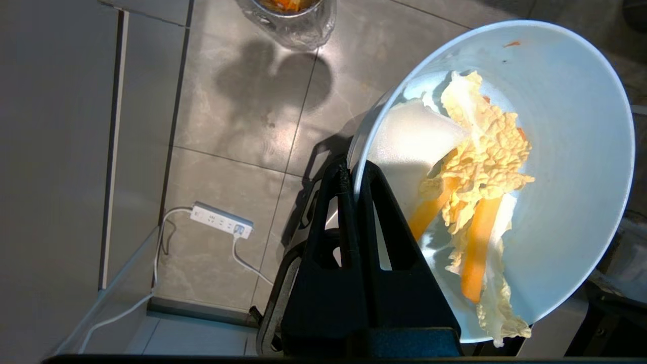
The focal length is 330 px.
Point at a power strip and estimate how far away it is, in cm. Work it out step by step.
Location: (208, 215)
Edges: (192, 209), (251, 231)
Size in pixels = sqrt((251 - 192)^2 + (231 - 209)^2) = 63 px
Real size: about 21.7 cm
Depth = focal length * real size / size in pixels = 330 * 21.7 / 63 = 113.7 cm
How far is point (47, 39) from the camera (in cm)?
39.4
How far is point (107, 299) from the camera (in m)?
0.78
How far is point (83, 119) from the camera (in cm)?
50.8
